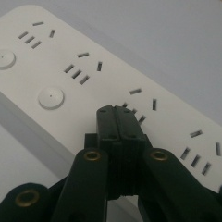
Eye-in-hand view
the surface at x=11, y=12 range from camera: 14 centimeters
the power strip @ x=89, y=75 range from camera: 12 centimeters
the surface at x=152, y=128 range from camera: 11 centimeters
the surface at x=207, y=10 range from camera: 22 centimeters
the surface at x=153, y=108 range from camera: 12 centimeters
